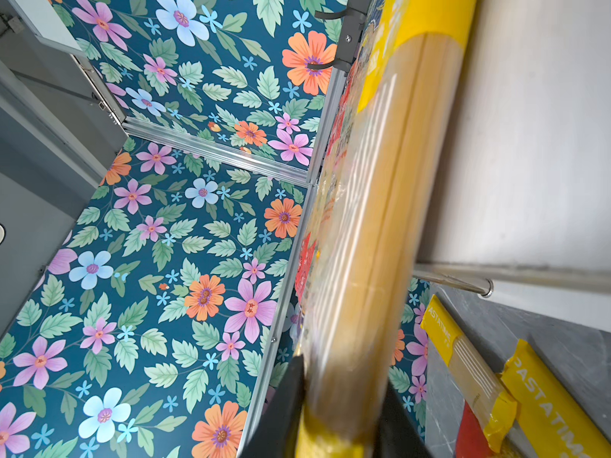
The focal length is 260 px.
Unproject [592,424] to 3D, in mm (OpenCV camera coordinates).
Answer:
(333, 215, 268)

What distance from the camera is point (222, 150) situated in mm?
789

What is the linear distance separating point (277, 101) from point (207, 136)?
0.944ft

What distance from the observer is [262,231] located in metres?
0.759

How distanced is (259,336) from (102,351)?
1.101ft

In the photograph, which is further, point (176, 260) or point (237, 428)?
point (176, 260)

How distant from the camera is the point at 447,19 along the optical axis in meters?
0.060

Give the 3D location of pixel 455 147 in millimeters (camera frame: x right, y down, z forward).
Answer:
(43, -22, 68)

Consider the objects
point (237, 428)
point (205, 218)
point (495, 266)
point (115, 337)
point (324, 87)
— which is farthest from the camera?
point (205, 218)

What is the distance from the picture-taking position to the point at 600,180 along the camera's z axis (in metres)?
0.034

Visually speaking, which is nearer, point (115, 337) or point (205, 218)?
point (115, 337)

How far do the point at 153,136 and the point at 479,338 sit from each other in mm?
954

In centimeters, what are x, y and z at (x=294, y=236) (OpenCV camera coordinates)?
(-2.4, 1.8, 73.4)

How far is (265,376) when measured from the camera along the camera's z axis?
24.30 inches

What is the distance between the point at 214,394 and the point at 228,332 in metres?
0.123

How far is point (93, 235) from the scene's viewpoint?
70.8 centimetres

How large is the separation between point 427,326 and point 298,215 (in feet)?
1.483

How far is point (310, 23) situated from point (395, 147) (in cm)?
46.1

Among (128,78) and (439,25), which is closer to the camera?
(439,25)

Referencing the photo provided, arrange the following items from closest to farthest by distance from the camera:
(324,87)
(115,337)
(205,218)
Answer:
1. (324,87)
2. (115,337)
3. (205,218)

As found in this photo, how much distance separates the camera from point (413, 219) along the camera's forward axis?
0.062 metres

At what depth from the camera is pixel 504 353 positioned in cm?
41.2

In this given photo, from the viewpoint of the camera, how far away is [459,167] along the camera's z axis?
0.214 feet
